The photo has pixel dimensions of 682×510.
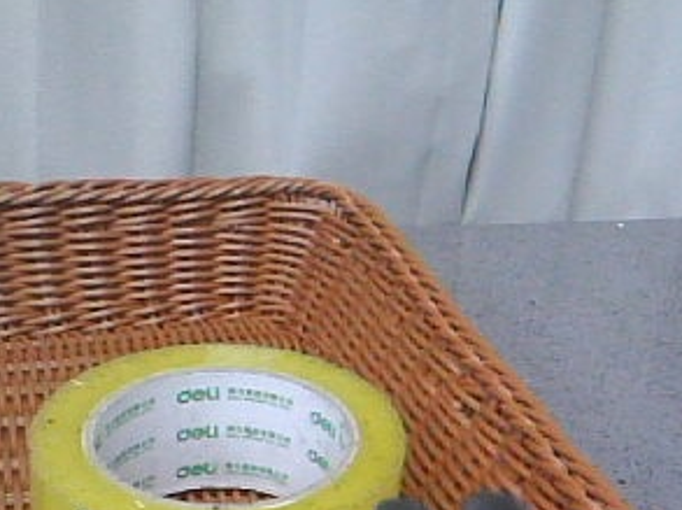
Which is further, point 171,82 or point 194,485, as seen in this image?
point 171,82

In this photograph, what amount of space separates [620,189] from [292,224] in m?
0.293

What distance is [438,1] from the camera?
2.001 feet

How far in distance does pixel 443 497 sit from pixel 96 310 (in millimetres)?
194

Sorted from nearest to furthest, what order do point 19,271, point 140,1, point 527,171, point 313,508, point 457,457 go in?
point 313,508
point 457,457
point 19,271
point 140,1
point 527,171

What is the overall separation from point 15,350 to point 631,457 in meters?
0.256

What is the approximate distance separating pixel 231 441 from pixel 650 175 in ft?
1.437

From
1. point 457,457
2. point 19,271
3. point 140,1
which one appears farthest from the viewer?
point 140,1

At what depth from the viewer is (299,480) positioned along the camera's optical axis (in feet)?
1.227

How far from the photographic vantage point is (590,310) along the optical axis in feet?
1.960

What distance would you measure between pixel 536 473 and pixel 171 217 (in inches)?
8.88

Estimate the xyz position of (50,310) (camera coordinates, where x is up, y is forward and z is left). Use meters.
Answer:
(-0.024, 0.495, 0.121)

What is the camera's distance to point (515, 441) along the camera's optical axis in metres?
0.360

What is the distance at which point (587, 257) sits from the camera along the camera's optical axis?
2.187ft

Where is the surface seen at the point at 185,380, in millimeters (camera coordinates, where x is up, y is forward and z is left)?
(-40, 372, 50)

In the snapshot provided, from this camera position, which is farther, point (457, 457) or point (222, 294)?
point (222, 294)

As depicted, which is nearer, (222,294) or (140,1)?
(222,294)

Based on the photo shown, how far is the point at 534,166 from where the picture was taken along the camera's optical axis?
68.7 centimetres

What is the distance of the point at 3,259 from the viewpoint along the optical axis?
48.8 cm

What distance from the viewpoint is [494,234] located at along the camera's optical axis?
68.2 centimetres

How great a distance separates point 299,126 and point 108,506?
0.356 metres

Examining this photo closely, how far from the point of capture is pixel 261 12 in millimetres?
624

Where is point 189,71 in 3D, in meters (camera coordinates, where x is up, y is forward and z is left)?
(0.095, 0.613, 0.078)
